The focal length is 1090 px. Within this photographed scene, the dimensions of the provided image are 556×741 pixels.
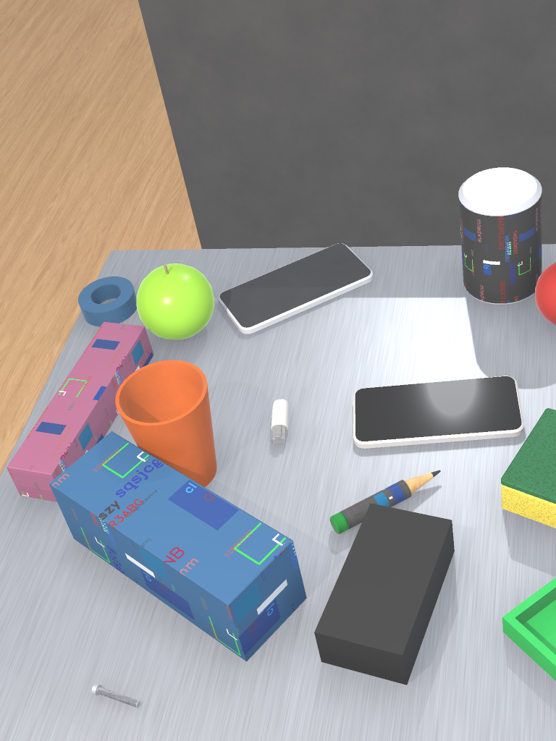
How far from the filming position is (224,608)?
752 millimetres

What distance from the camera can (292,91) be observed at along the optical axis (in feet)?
4.422

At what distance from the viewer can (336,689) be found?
76.1cm

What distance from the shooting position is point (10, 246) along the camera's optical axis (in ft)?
8.224

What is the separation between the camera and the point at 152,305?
102.9 centimetres

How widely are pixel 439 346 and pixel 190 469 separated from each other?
0.873ft

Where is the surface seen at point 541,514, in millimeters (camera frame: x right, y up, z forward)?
(200, -109, 828)

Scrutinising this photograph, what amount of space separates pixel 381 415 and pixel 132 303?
0.312 meters

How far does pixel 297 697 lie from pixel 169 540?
14.3cm

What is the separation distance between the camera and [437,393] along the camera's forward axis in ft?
3.111

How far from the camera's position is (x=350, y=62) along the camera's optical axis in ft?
4.284

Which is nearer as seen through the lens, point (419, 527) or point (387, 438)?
point (419, 527)

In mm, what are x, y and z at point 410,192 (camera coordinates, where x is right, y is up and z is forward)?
(172, 231, 1417)

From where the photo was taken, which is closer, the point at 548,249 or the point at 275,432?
the point at 275,432

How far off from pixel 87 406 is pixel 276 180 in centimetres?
58.1

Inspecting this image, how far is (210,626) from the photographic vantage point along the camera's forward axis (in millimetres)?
796

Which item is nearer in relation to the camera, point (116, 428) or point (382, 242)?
point (116, 428)
